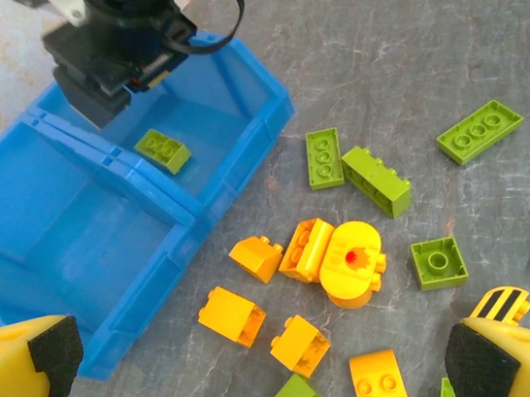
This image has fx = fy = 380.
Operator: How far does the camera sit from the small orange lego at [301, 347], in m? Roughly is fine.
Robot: Approx. 0.25m.
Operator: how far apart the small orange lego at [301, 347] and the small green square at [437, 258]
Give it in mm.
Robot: Approx. 122mm.
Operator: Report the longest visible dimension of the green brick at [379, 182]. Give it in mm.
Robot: Approx. 70mm.
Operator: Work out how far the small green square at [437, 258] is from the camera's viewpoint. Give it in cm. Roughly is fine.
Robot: Approx. 28cm.
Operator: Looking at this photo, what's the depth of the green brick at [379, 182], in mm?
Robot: Approx. 316mm.
